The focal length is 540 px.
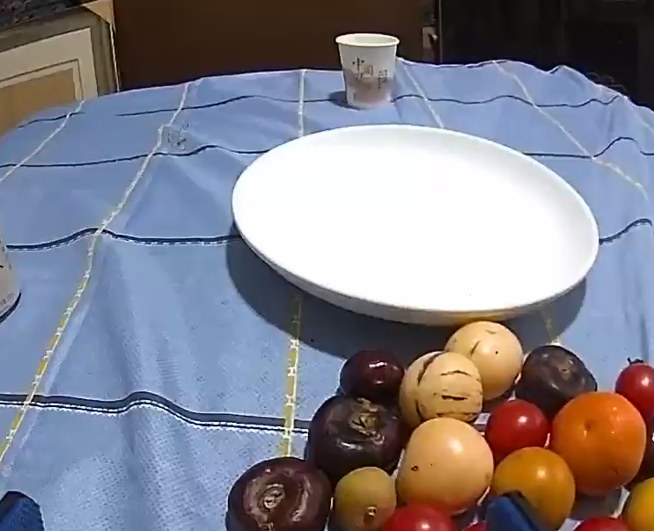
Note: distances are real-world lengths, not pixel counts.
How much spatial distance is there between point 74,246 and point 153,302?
0.12m

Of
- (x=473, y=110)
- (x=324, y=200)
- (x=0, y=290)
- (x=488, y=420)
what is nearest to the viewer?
(x=488, y=420)

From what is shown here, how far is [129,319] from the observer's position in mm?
313

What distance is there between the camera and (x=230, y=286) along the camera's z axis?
0.35 meters

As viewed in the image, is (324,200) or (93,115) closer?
(324,200)

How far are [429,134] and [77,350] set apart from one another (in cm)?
34.1

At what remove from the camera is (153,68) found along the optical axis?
1.34 m

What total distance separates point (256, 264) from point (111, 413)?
0.15 metres

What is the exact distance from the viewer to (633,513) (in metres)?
0.18

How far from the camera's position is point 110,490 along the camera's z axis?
0.22 metres

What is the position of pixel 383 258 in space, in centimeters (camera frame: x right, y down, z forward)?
(3.7, -0.5, 35.8)

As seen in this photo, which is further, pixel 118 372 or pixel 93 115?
pixel 93 115

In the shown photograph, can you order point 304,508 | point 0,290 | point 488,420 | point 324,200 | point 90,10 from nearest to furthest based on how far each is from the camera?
point 304,508, point 488,420, point 0,290, point 324,200, point 90,10

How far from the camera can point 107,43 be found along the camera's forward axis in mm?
1259

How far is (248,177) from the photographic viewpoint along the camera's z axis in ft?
1.29

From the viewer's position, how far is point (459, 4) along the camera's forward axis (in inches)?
50.60

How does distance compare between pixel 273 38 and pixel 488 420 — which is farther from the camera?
pixel 273 38

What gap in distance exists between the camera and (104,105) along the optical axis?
689 millimetres

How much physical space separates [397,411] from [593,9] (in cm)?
150.5

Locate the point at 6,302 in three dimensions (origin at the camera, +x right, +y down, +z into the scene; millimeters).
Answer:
(-219, 20, 326)

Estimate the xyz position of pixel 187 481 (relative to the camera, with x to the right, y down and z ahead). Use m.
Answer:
(-0.062, 0.097, 0.224)

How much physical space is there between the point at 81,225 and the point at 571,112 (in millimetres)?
599
